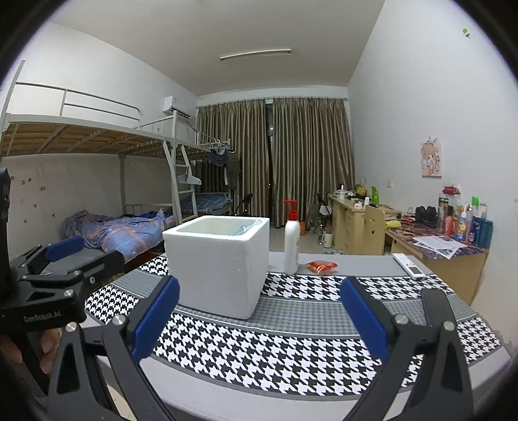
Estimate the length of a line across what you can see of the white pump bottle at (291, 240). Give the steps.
Physical span ≈ 19.9 cm
Opposite edges: (291, 200), (291, 274)
Span in pixels = 274 − 200 = 74 px
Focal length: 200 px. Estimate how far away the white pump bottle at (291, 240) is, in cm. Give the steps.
Distance = focal length × physical span / span in pixels = 200 × 19.9 / 74 = 53.8 cm
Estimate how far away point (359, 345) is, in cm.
24.8
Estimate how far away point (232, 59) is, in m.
2.57
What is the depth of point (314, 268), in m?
0.53
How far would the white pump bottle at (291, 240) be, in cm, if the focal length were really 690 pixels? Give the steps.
Distance = focal length × physical span / span in pixels = 690 × 19.9 / 74 = 185.6 cm
